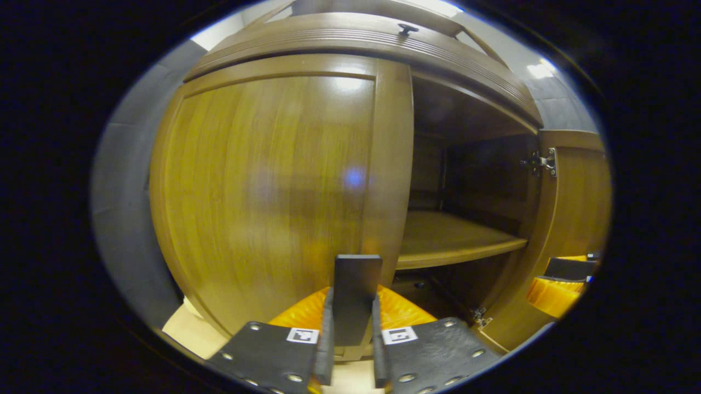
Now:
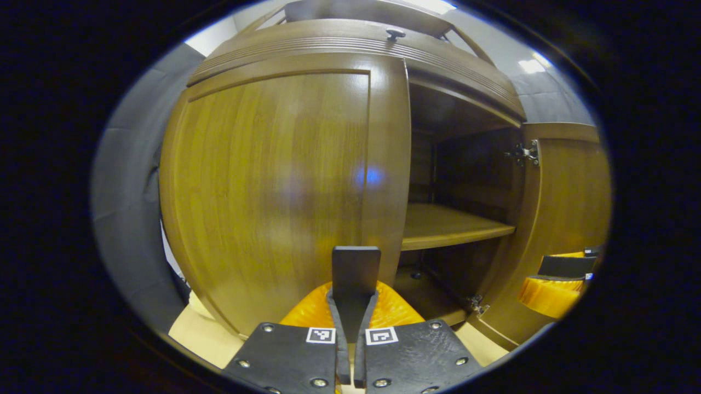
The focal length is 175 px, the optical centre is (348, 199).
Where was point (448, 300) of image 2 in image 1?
[451, 312]
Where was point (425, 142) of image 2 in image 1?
[436, 146]
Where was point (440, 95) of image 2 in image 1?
[455, 95]
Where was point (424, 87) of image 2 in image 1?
[439, 84]
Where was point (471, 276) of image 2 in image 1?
[476, 289]
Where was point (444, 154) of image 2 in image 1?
[455, 160]
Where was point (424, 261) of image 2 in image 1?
[429, 271]
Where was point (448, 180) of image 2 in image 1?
[458, 188]
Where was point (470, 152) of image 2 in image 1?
[483, 159]
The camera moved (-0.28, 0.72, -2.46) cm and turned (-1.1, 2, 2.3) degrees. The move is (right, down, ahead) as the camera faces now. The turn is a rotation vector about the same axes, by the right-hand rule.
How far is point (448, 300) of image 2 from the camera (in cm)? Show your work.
Match in image 1: (451, 312)
Lens distortion: too large to triangulate
Depth ≈ 35.9 cm
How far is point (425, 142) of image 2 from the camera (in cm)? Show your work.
Match in image 1: (436, 146)
Lens distortion: too large to triangulate
Depth ≈ 52.8 cm
